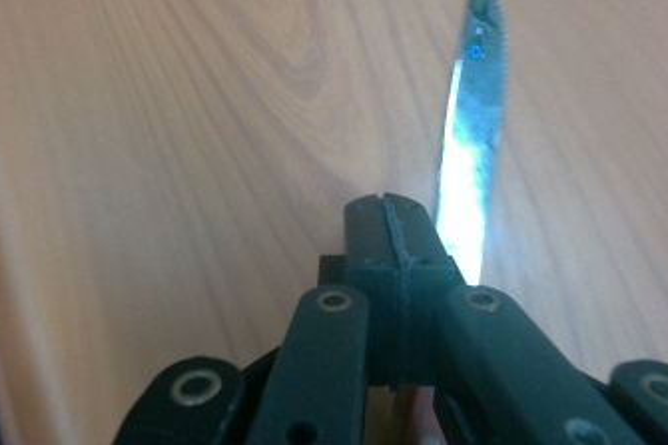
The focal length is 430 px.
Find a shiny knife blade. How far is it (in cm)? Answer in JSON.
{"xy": [471, 146], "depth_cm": 13.0}
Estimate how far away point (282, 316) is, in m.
0.128
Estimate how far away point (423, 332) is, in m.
0.078
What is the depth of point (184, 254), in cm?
13.5
